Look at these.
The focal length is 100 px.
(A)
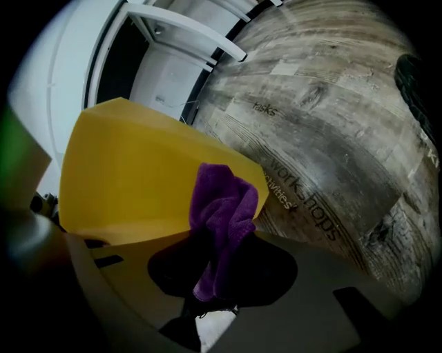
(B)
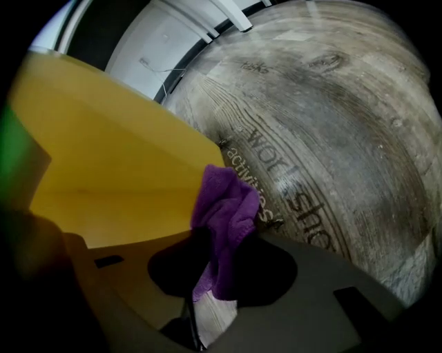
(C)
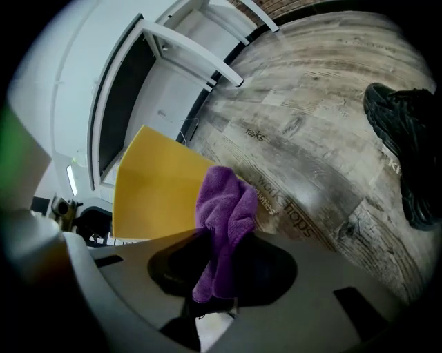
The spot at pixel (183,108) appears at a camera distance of 106.4 centimeters.
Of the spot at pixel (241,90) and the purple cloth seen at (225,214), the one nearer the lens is the purple cloth seen at (225,214).
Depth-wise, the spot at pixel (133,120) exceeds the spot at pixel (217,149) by 38.4 centimeters.
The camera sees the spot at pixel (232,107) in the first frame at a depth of 38.6 centimeters.
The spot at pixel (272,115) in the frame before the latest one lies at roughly 11.0 centimeters from the camera.
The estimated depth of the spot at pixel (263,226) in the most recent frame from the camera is 24.2 centimeters.
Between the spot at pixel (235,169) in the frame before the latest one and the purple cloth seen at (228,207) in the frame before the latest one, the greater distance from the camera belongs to the spot at pixel (235,169) in the frame before the latest one.
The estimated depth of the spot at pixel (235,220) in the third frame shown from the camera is 9.3 centimeters.
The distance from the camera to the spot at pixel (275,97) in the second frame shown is 10.9 centimeters.
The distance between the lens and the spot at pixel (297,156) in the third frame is 21.8 centimeters.
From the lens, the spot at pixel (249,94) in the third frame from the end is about 31.1 centimeters away.
